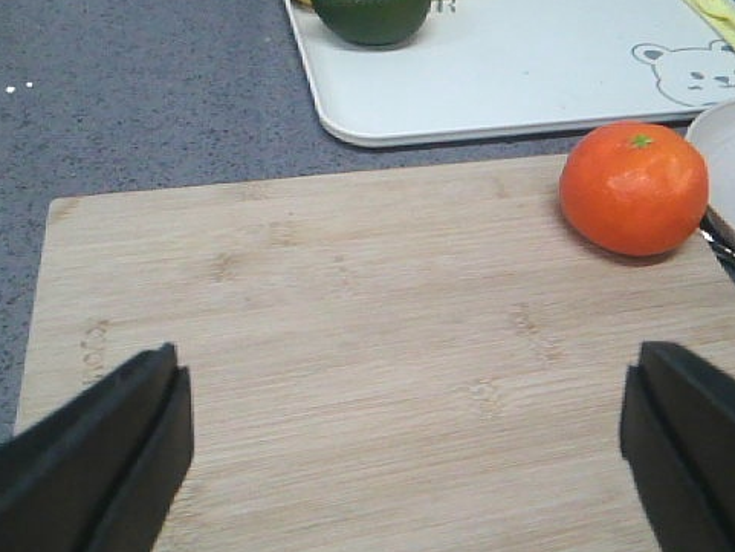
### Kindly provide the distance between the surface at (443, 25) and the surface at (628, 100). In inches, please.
About 6 in

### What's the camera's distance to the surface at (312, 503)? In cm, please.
About 27 cm

